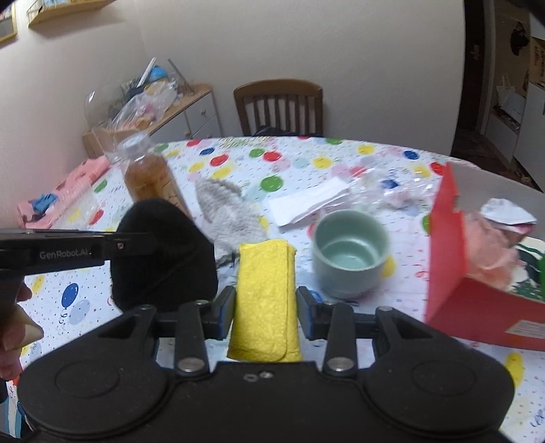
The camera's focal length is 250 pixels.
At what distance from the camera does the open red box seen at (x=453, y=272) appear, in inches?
~7.5 inches
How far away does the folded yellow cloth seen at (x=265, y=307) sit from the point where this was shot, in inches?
~5.0 inches
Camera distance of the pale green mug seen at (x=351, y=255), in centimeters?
~30.7 centimeters
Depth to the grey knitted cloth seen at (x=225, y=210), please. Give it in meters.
~0.379 meters
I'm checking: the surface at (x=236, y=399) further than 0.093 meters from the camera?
nope
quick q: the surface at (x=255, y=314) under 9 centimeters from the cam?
nope
